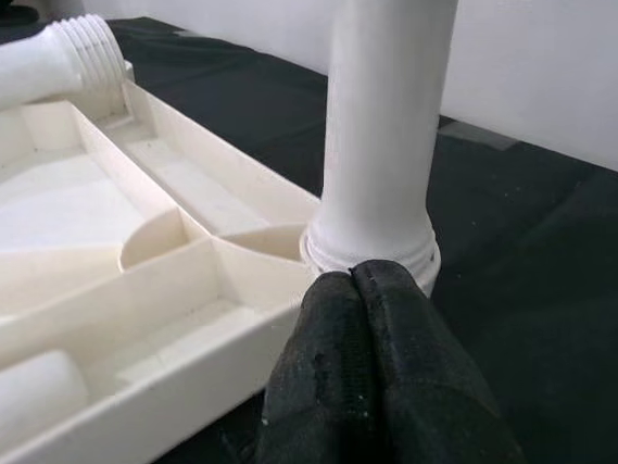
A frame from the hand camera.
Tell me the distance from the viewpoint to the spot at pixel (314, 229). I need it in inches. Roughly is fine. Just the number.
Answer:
6
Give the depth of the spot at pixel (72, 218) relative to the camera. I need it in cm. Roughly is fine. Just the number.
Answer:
25
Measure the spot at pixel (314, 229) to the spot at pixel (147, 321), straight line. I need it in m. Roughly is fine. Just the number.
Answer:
0.08
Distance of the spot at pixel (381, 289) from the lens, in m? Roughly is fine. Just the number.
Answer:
0.08
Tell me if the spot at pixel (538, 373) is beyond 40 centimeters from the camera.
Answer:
no
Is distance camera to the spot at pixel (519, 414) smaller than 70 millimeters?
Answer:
no
